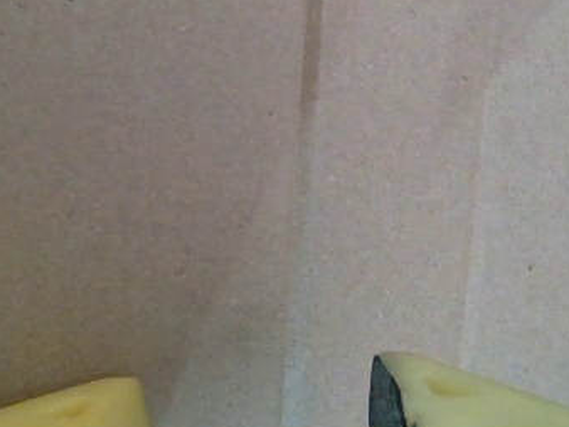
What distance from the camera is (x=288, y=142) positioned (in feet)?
0.321

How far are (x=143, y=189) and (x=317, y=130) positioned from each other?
28 millimetres

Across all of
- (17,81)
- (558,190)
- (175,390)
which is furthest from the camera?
(558,190)

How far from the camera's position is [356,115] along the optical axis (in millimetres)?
103

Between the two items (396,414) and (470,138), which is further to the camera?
(470,138)

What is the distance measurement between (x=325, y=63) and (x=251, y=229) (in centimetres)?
2.7

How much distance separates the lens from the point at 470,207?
0.393 feet

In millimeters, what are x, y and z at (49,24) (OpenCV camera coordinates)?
(-29, -23, 78)

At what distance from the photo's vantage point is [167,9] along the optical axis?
0.084m

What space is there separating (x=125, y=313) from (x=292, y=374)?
0.031 m

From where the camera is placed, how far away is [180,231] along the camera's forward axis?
0.304 ft

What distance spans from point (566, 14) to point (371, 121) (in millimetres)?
47

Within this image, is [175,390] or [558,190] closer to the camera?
[175,390]

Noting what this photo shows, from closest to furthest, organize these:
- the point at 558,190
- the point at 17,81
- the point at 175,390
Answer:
the point at 17,81 → the point at 175,390 → the point at 558,190

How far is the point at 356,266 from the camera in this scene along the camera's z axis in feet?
0.360

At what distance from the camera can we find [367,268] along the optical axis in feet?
0.364

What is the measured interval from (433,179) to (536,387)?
0.055m

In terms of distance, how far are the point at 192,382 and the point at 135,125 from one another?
0.129 feet

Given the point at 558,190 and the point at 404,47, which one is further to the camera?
the point at 558,190

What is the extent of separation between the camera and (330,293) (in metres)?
0.109

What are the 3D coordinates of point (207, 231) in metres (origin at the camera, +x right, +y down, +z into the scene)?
(-0.011, 0.002, 0.095)

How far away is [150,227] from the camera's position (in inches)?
3.56

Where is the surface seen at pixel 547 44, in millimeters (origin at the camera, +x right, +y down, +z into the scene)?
(48, -31, 120)
